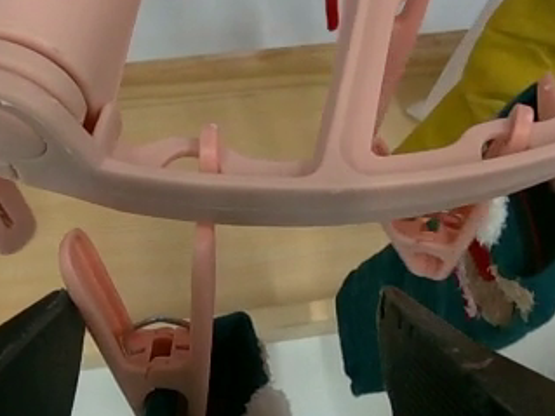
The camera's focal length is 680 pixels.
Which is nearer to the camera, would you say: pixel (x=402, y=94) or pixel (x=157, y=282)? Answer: Pixel (x=157, y=282).
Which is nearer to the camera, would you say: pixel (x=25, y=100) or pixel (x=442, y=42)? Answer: Pixel (x=25, y=100).
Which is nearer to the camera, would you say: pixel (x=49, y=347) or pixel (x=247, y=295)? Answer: Pixel (x=49, y=347).
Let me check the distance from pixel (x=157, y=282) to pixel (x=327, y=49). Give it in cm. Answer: 24.4 centimetres.
